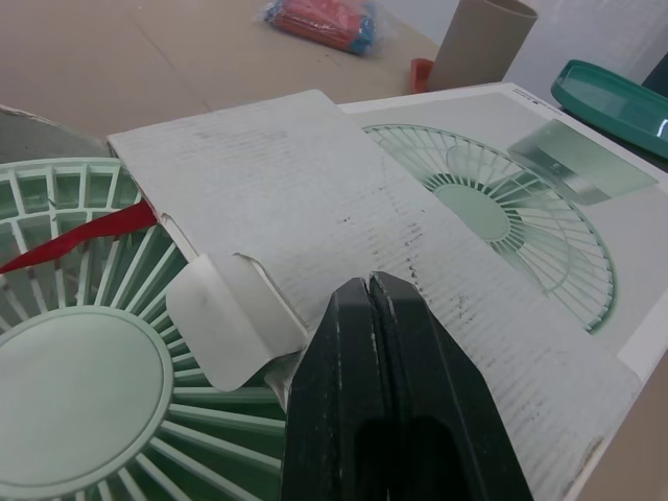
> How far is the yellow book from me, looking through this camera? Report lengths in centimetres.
not in frame
> Distance of the red strip from the lens? Report lengths in centimetres.
~10.2 centimetres
